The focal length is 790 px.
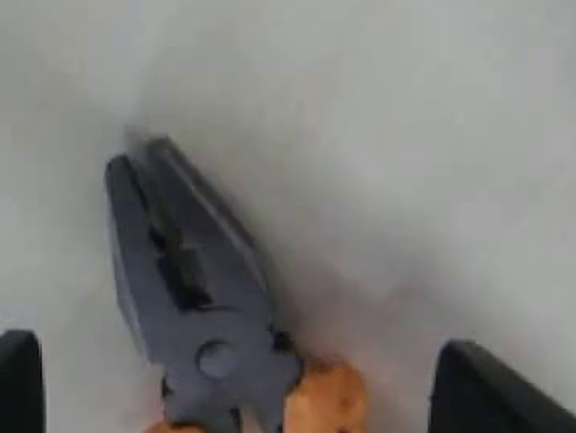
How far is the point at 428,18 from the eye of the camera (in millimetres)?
135

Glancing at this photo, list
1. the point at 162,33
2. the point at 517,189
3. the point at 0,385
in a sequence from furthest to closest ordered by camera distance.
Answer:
the point at 517,189 > the point at 162,33 > the point at 0,385

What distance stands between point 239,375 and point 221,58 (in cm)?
5.9

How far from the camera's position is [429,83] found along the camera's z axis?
0.462 ft

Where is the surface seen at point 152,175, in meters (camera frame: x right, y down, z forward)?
(-0.024, -0.007, 0.141)

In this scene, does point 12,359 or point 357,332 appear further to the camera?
point 357,332

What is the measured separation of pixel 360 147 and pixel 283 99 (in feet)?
0.06

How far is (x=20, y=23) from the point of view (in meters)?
0.13

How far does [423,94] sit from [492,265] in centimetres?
3.9

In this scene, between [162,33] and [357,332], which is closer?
[162,33]

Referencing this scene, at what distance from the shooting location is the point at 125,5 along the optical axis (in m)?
0.13

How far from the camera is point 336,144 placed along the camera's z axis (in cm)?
14.4

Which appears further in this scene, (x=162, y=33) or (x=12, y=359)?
(x=162, y=33)

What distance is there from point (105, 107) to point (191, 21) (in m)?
0.02

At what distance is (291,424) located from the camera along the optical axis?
0.504 feet

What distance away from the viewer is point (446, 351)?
11.7 cm

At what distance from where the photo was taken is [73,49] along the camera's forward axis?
0.13 m

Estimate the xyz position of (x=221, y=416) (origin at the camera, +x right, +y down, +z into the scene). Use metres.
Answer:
(-0.013, 0.038, 0.154)

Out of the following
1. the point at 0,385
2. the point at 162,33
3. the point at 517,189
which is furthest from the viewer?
the point at 517,189

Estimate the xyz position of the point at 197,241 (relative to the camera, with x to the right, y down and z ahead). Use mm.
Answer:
(-16, 4, 139)

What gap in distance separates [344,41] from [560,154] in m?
0.05

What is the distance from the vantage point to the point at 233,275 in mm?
142
